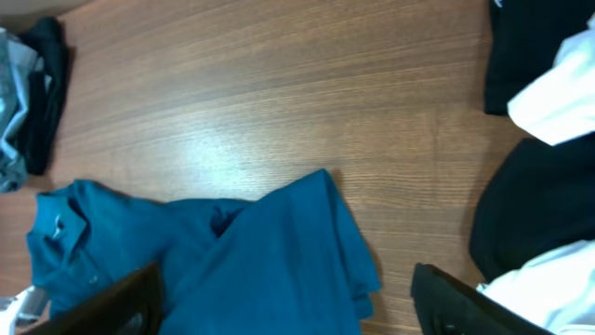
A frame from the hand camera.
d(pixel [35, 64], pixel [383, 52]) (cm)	59.2
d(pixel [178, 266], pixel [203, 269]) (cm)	5.9
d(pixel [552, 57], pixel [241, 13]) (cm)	35.1
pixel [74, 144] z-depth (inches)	20.9
